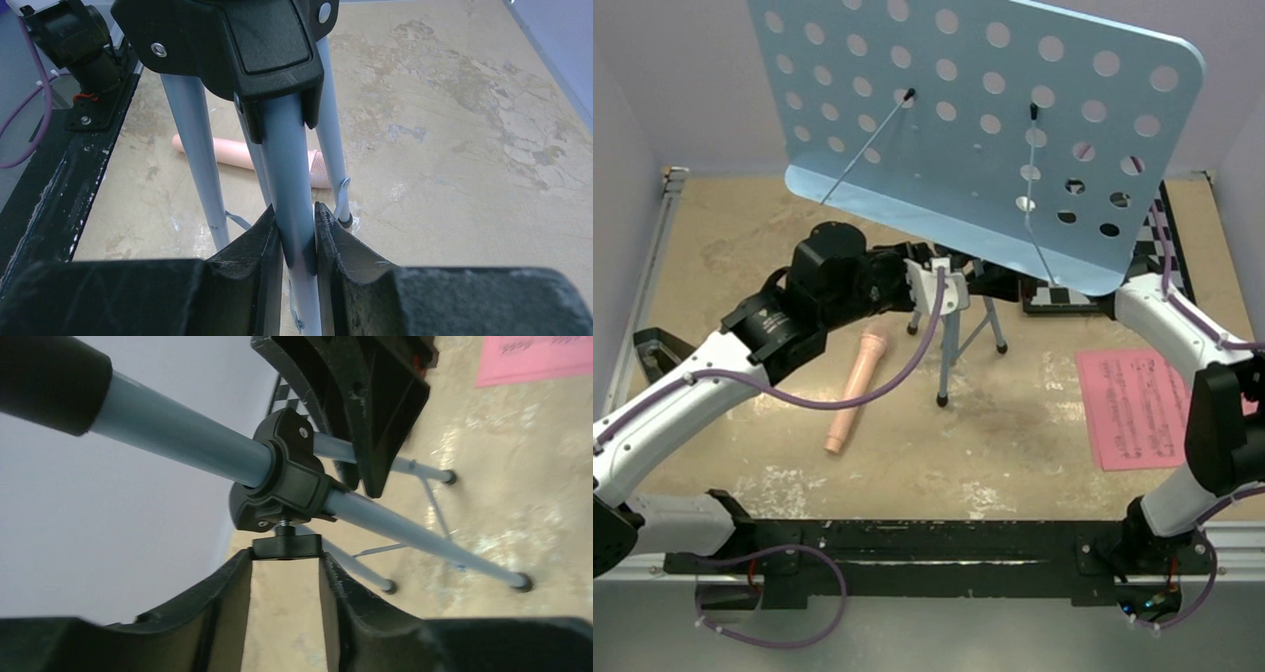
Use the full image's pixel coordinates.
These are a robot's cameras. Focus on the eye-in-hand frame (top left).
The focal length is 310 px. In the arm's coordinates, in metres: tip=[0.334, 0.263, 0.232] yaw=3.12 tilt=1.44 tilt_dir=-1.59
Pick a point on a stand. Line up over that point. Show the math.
Stand: pixel (290, 140)
Going straight down, the gripper lands at: (298, 226)
Gap right in the image: about 0.000 m
Gap up in the image: about -0.006 m, ignoring height (the point only appears above the landing spot because of the viewpoint)
Image right, in the arm's axes = (cos(yaw), sin(yaw)) = (cos(3.12), sin(3.12)) = (-1.000, 0.022)
Image up, in the arm's axes = (-sin(yaw), cos(yaw)) = (-0.022, -1.000)
Move = gap right * image right + gap up * image up = 0.000 * (-1.000, 0.022) + (-0.006) * (-0.022, -1.000) = (0.000, 0.006) m
New position = tip + move = (0.334, 0.263) + (0.000, 0.006) = (0.334, 0.269) m
Length of the move = sqrt(0.000^2 + 0.006^2) = 0.006 m
Lined up already (within 0.02 m)? 0.006 < 0.02, so yes
